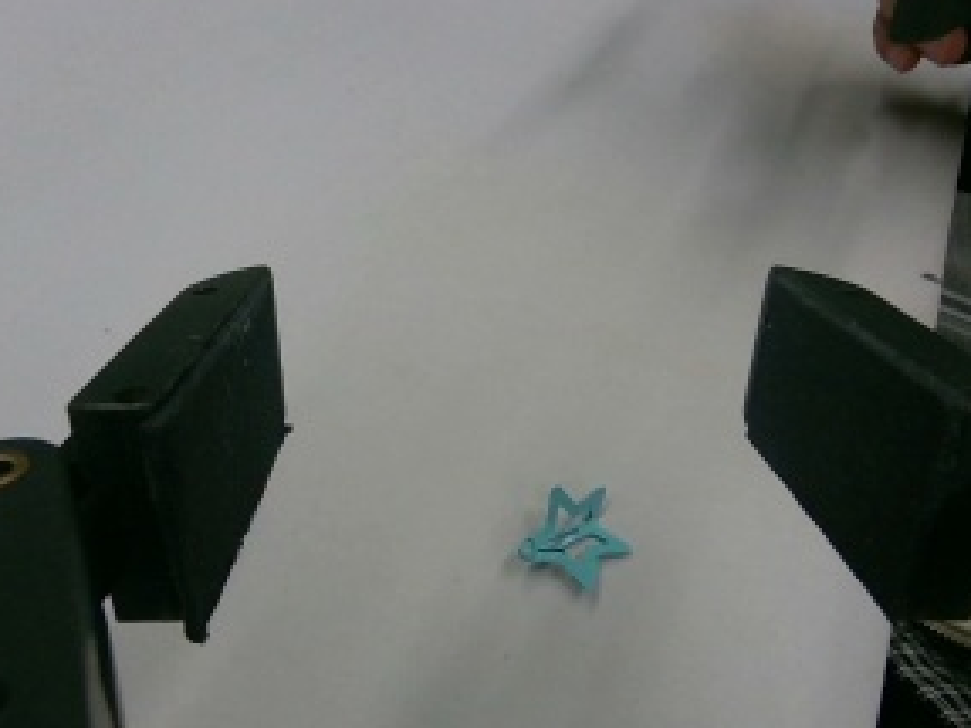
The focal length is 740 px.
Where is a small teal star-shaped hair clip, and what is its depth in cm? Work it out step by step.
Position in the image: (570, 543)
Edges: (549, 516), (617, 554)
Size in the image = √((617 − 549)² + (554 − 516)²) = 78 px
True size ≈ 1.9 cm
Distance = focal length × true size ÷ size in the image = 740 × 1.9 ÷ 78 = 18.0 cm
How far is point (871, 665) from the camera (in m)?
0.168
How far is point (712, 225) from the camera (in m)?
0.268
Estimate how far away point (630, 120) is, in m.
0.310
